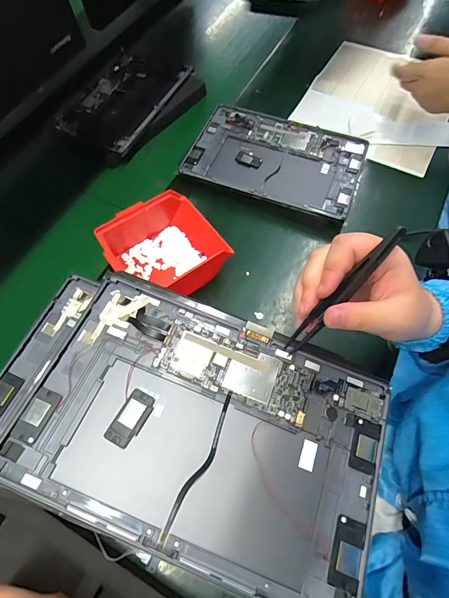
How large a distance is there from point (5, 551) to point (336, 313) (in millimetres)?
370

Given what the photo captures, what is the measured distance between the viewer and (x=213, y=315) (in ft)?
1.001

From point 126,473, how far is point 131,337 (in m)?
0.101

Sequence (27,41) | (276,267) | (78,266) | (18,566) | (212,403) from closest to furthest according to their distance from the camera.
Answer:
(212,403) < (18,566) < (276,267) < (78,266) < (27,41)

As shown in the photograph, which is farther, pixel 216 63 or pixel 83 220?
pixel 216 63

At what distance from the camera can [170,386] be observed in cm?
27.5

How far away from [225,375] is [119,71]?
62.8 centimetres

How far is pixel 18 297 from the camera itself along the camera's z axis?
55.1 centimetres

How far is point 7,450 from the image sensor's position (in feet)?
0.791

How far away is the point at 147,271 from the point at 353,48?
2.022 ft

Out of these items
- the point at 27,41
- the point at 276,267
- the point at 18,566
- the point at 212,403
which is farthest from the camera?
the point at 27,41

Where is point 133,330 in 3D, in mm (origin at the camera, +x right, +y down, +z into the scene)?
(-75, 26, 292)

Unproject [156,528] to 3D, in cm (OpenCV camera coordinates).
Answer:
(-4.4, 15.0, 23.2)

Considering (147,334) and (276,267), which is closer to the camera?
(147,334)

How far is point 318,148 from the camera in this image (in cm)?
54.3

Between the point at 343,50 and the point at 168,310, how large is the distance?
2.273 ft

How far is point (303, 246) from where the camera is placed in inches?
19.75

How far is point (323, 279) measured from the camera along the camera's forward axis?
0.241 metres

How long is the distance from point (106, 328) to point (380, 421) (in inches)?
9.05

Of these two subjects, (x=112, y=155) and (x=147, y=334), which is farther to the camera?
(x=112, y=155)

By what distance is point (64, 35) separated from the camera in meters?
0.613

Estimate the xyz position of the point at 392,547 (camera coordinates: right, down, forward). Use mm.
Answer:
(175, 259, 367)

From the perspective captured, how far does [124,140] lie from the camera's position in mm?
571
